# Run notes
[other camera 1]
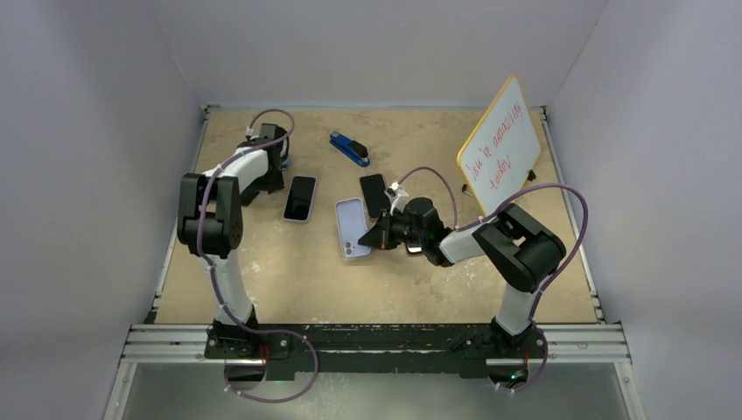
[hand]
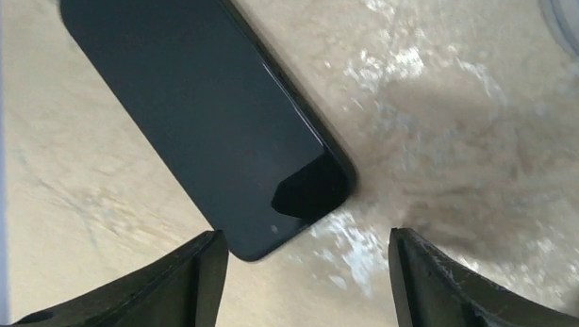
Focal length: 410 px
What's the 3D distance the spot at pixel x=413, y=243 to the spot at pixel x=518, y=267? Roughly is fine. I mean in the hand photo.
Best guess: 5 cm.
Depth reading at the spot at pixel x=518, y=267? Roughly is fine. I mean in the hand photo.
About 13 cm.
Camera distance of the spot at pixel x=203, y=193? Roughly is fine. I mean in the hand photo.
It's 19 cm away.
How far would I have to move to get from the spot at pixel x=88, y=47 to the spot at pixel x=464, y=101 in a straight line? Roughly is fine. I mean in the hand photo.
I'd say 17 cm.
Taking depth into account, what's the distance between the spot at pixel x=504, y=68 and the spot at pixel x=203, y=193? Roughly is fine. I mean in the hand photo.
The distance is about 13 cm.
